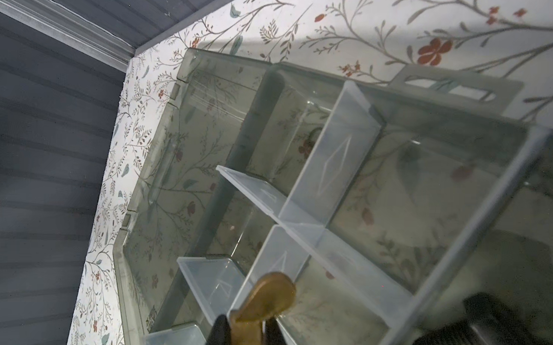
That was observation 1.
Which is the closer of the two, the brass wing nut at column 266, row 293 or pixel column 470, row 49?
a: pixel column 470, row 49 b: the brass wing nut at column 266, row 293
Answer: b
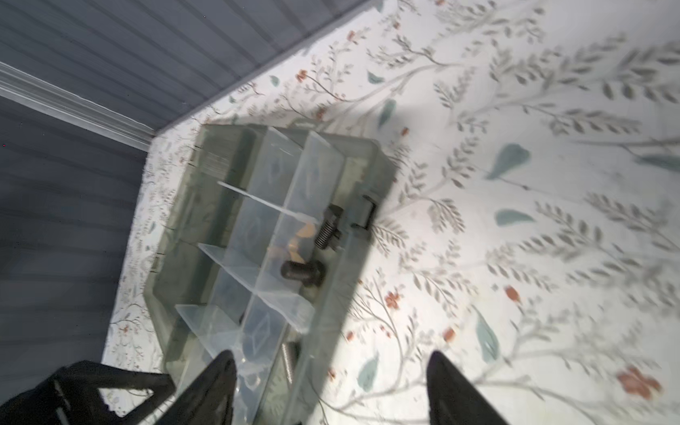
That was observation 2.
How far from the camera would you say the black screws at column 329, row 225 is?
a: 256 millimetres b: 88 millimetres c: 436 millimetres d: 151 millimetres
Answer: a
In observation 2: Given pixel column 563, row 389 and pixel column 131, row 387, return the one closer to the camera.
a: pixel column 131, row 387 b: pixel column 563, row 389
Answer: b
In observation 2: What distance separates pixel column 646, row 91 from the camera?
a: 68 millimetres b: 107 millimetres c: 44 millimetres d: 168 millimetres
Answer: d
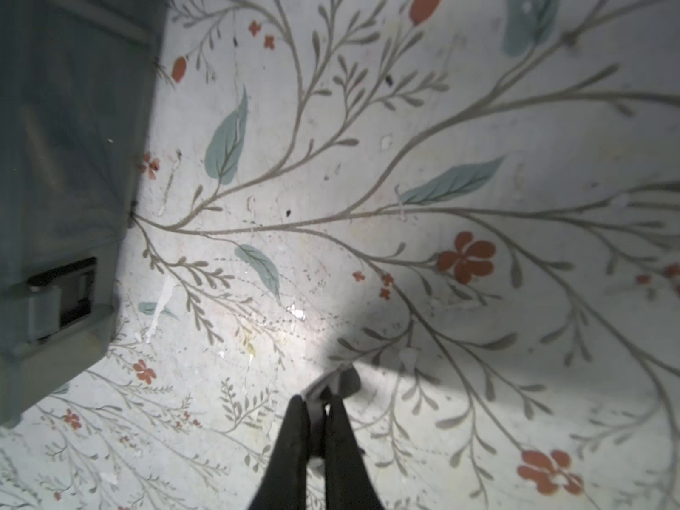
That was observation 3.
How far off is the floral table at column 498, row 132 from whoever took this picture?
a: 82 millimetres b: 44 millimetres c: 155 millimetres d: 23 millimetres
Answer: a
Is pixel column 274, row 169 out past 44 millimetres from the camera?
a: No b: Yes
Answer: b
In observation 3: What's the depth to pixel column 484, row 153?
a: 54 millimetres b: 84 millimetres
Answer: b
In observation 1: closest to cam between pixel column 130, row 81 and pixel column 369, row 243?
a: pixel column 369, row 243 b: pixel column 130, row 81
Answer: a
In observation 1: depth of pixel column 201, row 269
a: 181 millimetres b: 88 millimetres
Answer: a
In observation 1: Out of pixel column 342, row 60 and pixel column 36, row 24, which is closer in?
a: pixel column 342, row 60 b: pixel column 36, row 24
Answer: a
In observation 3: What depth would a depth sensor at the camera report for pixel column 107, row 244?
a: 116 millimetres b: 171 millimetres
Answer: a
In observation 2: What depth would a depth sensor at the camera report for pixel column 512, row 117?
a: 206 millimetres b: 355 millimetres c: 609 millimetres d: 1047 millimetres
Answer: a
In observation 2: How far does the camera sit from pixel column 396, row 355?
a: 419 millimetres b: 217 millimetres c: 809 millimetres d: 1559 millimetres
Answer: b
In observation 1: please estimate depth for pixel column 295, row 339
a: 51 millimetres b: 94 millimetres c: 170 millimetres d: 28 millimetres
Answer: c
